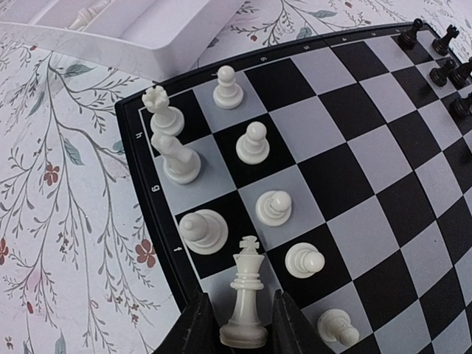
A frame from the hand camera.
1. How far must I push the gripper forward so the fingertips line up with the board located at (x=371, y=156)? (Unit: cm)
5.1 centimetres
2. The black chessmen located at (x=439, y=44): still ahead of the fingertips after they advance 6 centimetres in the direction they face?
Yes
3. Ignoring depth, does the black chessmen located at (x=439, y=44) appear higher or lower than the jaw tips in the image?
Higher
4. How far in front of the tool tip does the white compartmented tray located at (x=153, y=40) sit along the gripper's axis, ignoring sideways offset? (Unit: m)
0.133 metres
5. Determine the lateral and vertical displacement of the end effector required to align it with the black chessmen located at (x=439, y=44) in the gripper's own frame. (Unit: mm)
Right by 172 millimetres, up by 126 millimetres
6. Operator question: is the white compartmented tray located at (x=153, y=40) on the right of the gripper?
No
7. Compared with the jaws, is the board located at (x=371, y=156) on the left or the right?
Right
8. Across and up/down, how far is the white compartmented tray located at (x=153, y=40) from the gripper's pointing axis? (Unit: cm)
Left by 6.5 centimetres, up by 11.0 centimetres
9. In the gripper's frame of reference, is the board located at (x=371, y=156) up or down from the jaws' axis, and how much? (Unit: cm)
Up by 4.4 centimetres
